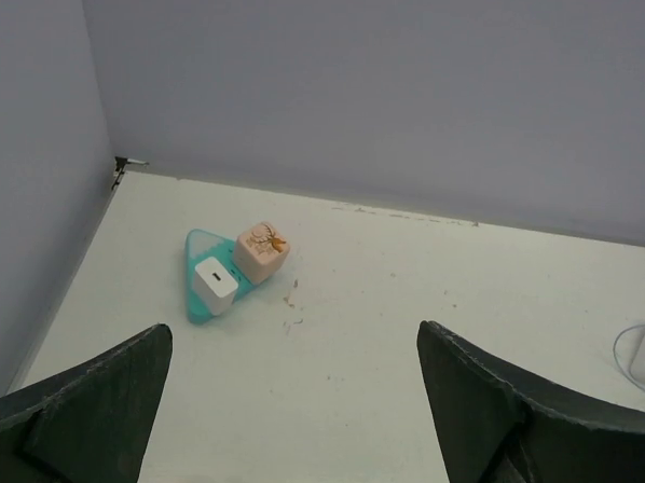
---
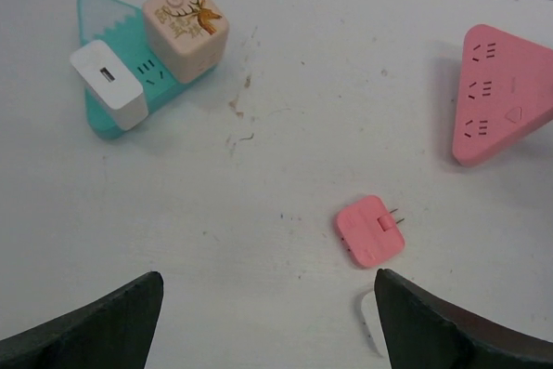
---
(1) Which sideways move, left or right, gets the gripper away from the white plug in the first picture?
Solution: Right.
